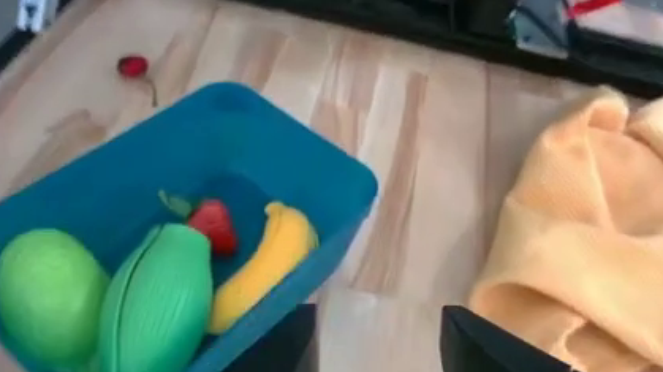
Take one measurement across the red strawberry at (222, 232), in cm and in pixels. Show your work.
True size ≈ 3.3 cm
Endpoints: (198, 207), (237, 248)
Size in pixels = sqrt((237 - 198)^2 + (248 - 207)^2) = 57 px
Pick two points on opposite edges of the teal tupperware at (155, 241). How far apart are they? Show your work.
True size ≈ 18.4 cm
Endpoints: (16, 359), (296, 122)
Size in pixels = sqrt((296 - 16)^2 + (359 - 122)^2) = 367 px
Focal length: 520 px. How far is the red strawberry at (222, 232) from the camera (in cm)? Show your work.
Depth = focal length * true size / size in pixels = 520 * 3.3 / 57 = 30.1 cm
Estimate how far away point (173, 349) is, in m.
0.231
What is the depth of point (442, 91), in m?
0.448
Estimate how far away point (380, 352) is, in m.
0.294
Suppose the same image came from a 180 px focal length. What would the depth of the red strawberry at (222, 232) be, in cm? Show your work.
Depth = focal length * true size / size in pixels = 180 * 3.3 / 57 = 10.4 cm
